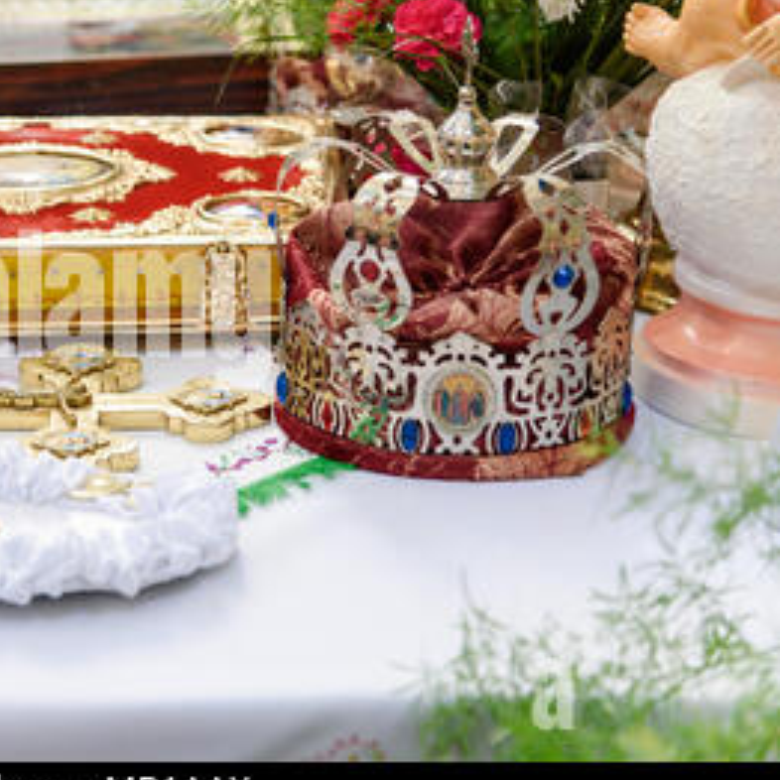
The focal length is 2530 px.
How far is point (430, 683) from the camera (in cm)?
114.1
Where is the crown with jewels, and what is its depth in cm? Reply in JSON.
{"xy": [459, 314], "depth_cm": 128.3}
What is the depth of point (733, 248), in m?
1.342
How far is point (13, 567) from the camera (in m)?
1.187
